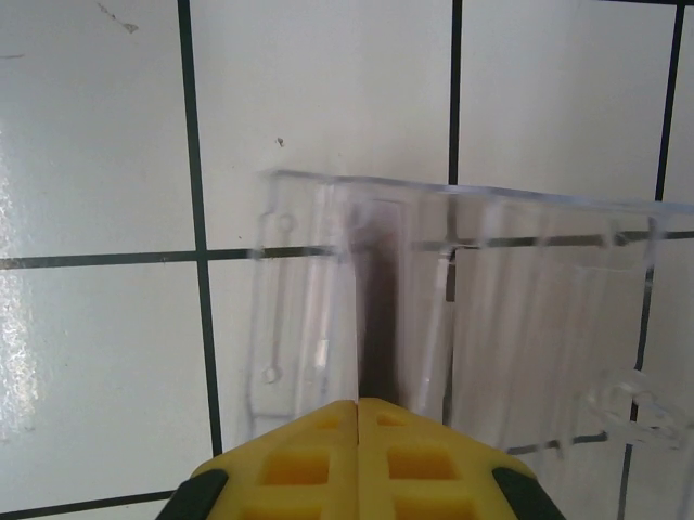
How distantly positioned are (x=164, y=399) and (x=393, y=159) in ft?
0.430

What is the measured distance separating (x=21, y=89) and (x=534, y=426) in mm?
248

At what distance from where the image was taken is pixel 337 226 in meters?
0.168

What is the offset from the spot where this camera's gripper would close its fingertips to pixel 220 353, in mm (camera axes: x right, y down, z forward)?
(-52, 1, 77)

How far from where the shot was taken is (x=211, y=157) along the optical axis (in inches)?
6.15

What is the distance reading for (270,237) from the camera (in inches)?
6.49

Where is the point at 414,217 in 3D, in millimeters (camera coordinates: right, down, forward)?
(28, -19, 176)

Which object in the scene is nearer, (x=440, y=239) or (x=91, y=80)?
(x=91, y=80)

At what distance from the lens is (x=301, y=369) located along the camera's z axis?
0.176 metres

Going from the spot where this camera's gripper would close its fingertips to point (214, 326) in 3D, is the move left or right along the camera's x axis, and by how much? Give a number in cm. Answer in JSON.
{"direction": "left", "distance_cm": 5.4}

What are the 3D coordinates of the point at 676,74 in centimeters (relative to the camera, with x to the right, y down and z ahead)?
(14.3, -8.2, 18.4)

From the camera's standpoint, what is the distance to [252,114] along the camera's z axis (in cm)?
15.6

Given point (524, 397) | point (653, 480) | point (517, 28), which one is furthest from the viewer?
point (653, 480)

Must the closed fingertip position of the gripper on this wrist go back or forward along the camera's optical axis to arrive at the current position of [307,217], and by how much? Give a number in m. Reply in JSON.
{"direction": "forward", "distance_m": 0.073}

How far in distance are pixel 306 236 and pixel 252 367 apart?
5.7 cm

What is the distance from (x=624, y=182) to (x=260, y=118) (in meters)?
0.159

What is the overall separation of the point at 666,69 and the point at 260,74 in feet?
0.563

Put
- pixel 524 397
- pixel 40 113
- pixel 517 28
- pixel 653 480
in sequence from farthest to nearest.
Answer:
1. pixel 653 480
2. pixel 524 397
3. pixel 517 28
4. pixel 40 113

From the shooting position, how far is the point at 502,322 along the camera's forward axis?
0.190m

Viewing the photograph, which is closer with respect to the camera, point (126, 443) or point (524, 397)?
point (126, 443)

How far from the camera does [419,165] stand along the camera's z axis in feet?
0.559

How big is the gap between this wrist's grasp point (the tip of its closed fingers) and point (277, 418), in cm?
9.5

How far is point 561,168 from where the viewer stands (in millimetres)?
182

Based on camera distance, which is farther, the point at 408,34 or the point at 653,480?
the point at 653,480

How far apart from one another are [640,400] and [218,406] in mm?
202

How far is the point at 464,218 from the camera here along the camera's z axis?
178 millimetres

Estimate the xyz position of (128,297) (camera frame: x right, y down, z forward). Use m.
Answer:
(-0.082, 0.012, 0.160)
